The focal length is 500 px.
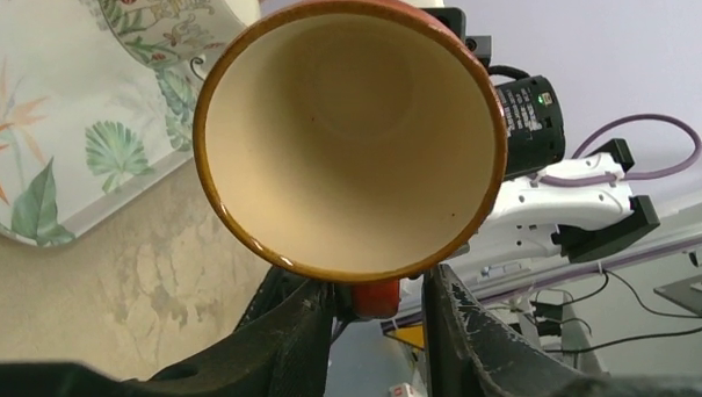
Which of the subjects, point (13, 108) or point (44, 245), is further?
point (13, 108)

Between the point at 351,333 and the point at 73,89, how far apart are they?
0.539 m

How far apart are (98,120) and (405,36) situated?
40.2cm

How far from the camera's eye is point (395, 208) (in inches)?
4.88

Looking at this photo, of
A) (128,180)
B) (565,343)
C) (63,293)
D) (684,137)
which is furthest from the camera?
(565,343)

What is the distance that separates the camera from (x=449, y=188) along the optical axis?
0.115 metres

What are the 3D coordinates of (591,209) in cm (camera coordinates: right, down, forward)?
(21.2, 1.0, 41.6)

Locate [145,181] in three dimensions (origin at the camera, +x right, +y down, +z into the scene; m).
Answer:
(-0.177, -0.015, 0.459)

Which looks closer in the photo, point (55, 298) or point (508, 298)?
point (55, 298)

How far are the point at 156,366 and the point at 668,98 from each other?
2.757ft

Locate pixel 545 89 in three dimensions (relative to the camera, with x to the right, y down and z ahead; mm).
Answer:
(116, -65, 283)

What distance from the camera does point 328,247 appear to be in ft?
0.398

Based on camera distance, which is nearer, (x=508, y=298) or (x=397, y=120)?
(x=397, y=120)

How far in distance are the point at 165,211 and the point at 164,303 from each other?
3.48 inches

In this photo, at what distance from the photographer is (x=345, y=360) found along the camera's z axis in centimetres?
75.5

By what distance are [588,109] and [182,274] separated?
0.681m

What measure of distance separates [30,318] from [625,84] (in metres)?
0.835

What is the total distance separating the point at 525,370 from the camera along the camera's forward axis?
0.073 meters

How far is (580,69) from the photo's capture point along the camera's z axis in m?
0.773

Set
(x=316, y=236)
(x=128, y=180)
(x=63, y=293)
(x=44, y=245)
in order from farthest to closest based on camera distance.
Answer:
(x=128, y=180) → (x=63, y=293) → (x=44, y=245) → (x=316, y=236)

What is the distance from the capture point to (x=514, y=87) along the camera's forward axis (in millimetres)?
285

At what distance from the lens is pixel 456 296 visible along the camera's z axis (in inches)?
4.56

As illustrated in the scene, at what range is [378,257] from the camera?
0.119 meters
